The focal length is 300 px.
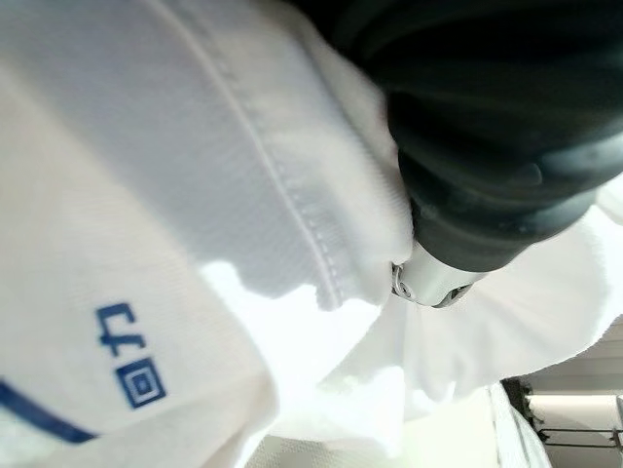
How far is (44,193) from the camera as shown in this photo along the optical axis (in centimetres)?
6.0

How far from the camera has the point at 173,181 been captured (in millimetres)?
67

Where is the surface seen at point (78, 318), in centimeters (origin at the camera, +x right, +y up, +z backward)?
(-5.0, -1.3, -6.4)

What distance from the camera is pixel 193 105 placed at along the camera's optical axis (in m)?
0.065

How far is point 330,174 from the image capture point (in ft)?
0.229

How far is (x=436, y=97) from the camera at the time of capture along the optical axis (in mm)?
59

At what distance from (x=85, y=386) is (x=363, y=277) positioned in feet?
0.211

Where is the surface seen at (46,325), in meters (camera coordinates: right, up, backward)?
(-0.055, -0.014, -0.062)

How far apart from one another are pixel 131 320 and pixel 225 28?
63 millimetres

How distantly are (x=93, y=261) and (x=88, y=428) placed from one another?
0.117ft

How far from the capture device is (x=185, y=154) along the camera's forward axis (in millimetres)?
67

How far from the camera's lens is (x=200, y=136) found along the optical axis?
67mm

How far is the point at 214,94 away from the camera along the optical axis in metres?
0.065

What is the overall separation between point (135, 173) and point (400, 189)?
0.189 feet

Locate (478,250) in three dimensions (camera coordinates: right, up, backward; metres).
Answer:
(0.037, 0.001, -0.074)

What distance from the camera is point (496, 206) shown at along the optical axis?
67 millimetres

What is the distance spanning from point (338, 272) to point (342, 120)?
0.111ft

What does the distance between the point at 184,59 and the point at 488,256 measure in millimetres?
80
